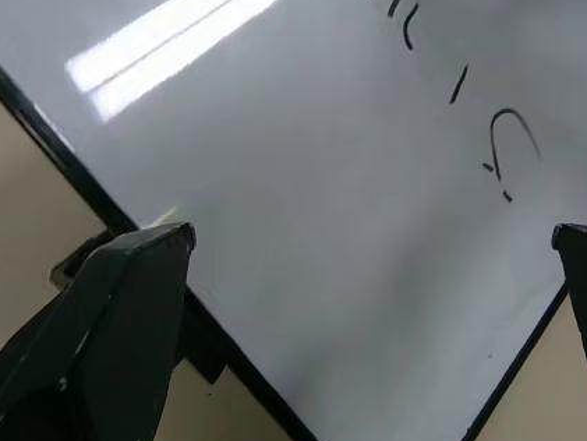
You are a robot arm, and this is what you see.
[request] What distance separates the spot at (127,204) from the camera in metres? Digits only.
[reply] 0.141
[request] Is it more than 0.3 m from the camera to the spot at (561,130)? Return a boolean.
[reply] False
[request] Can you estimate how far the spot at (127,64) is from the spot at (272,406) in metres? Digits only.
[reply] 0.101
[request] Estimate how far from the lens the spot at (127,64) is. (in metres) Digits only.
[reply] 0.144
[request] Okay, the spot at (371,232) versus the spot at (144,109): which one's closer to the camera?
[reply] spot at (144,109)
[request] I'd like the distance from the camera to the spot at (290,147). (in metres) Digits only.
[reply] 0.166
